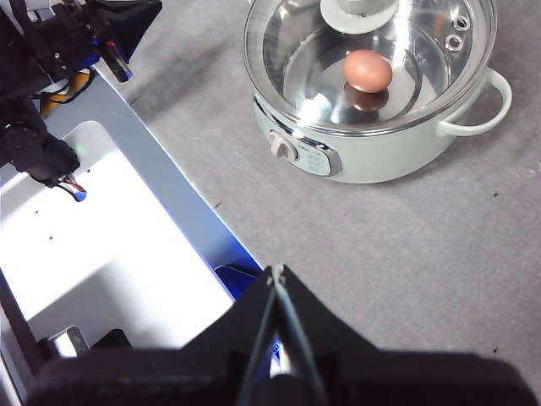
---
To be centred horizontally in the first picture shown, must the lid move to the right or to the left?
left
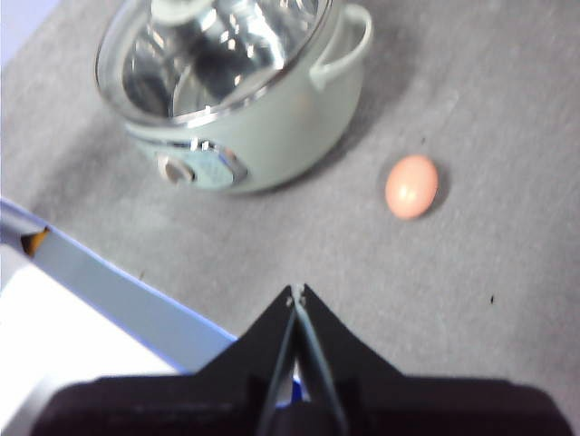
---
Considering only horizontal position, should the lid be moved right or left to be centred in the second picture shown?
right
